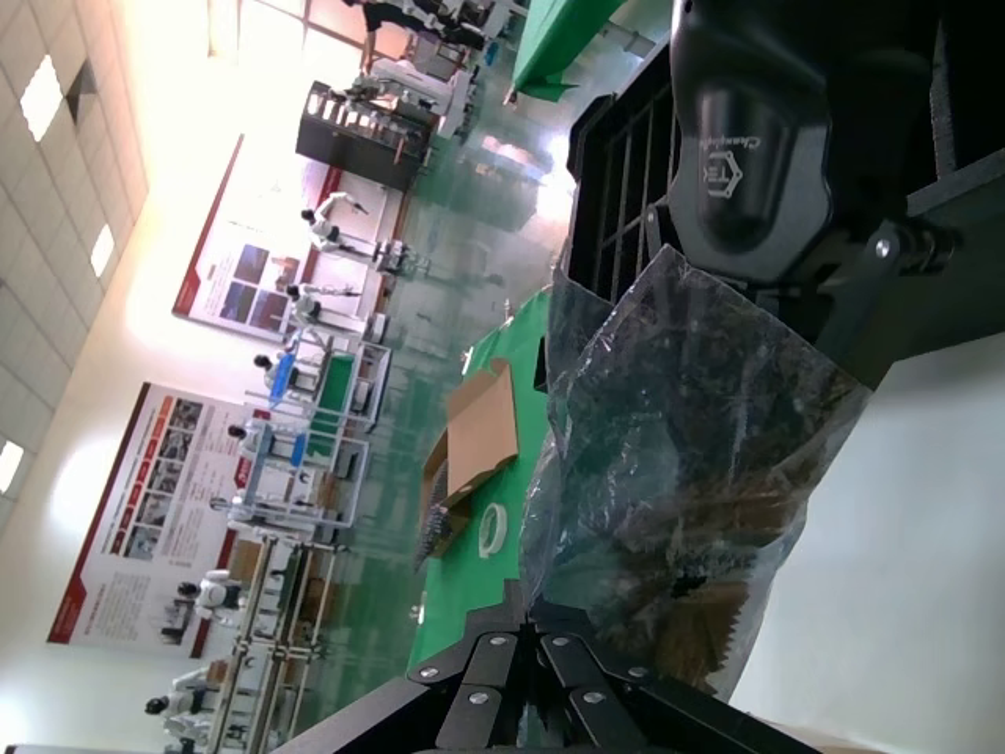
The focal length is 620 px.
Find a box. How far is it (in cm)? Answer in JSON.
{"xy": [476, 443], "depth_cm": 119.0}
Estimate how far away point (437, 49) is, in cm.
641.4
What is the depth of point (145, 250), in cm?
726.1
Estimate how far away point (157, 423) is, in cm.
693.8
